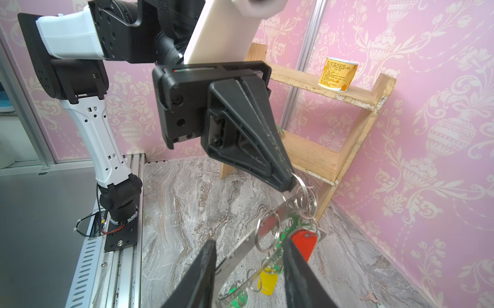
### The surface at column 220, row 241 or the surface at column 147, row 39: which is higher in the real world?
the surface at column 147, row 39

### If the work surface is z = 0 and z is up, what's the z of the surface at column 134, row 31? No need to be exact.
48 cm

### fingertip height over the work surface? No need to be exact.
41 cm

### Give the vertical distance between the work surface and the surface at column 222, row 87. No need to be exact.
47 cm

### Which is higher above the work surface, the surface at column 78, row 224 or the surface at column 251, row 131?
the surface at column 251, row 131

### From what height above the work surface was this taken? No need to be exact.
50 cm

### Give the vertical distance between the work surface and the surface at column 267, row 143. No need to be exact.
44 cm

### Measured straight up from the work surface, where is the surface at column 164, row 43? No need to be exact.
48 cm

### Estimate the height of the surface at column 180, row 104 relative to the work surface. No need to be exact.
45 cm

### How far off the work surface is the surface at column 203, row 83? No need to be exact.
47 cm

